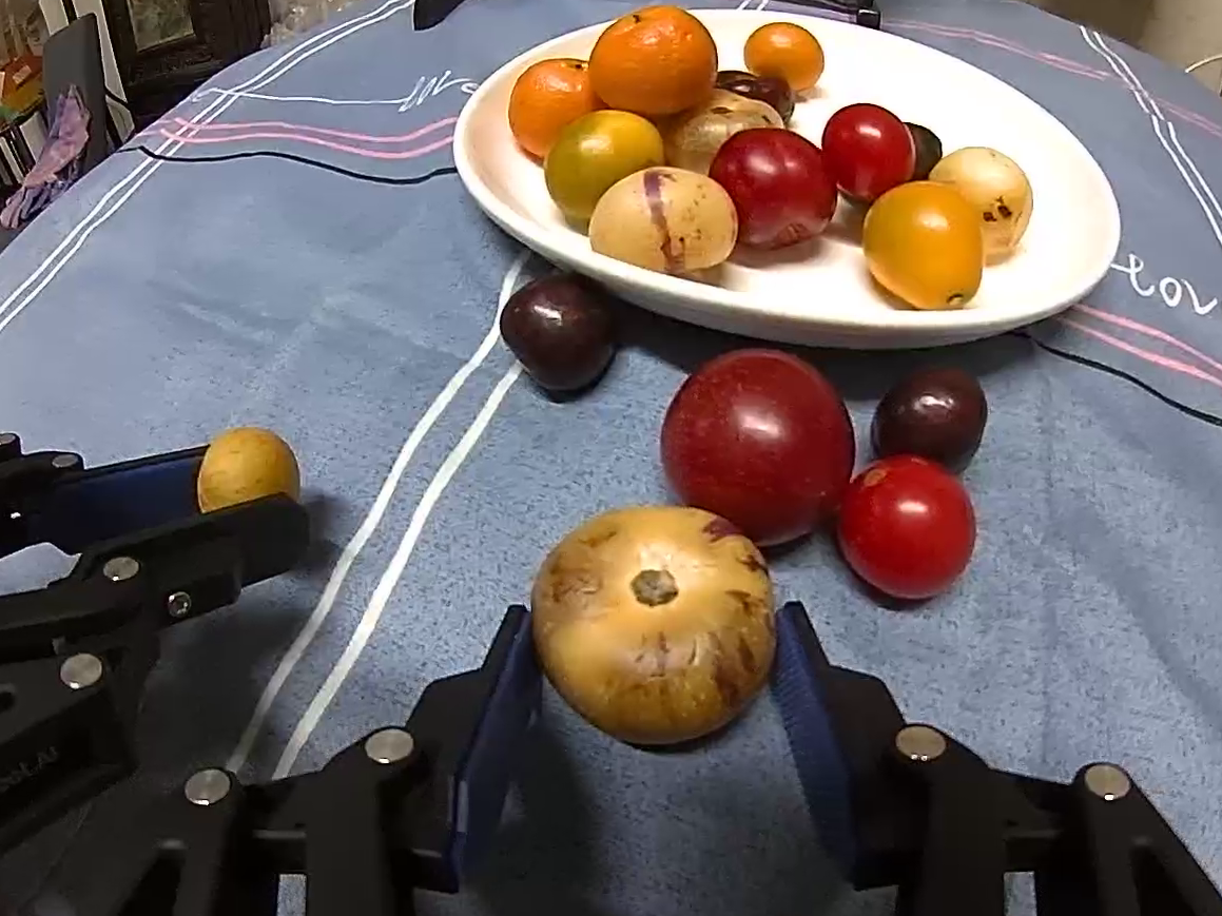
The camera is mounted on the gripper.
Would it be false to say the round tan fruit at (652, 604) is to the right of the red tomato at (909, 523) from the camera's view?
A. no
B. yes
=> B
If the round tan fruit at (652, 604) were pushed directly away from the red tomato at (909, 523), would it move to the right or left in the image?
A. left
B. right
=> A
